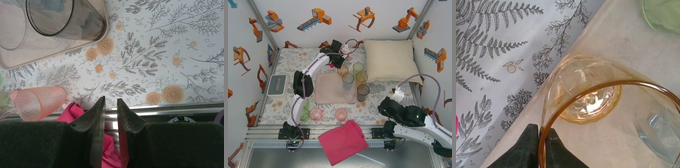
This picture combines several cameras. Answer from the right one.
Depth estimate for the tray at (628, 42), please.
Close to 8.9 in.
Tell me the distance between the camera and pixel (614, 41).
I'd say 8.8 in.
What depth does the camera see pixel (525, 150) at?
Somewhere near 3.9 in.
Distance from the tray at (628, 42) to pixel (610, 37)?
About 0.6 in, straight-line.
what is distance between pixel (525, 150) and pixel (571, 112)
Around 4.8 in.
Kindly provide the distance between pixel (480, 122) and pixel (614, 41).
I'd say 5.7 in.
How much distance separates the camera from pixel (571, 112)?
8.6 in, roughly.
Checking: how far is pixel (610, 37) from my camera right now?
Somewhere near 8.8 in.
